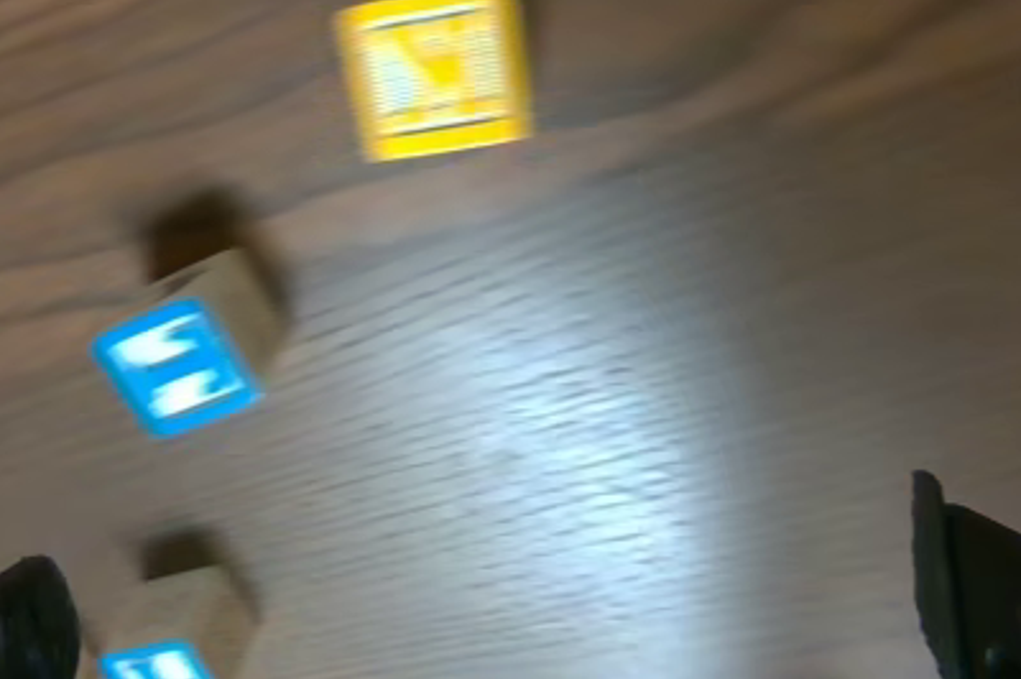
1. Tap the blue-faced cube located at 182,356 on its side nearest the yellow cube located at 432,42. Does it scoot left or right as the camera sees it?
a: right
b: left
b: left
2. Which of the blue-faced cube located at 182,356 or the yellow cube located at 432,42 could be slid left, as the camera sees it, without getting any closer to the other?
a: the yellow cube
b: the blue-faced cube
b: the blue-faced cube
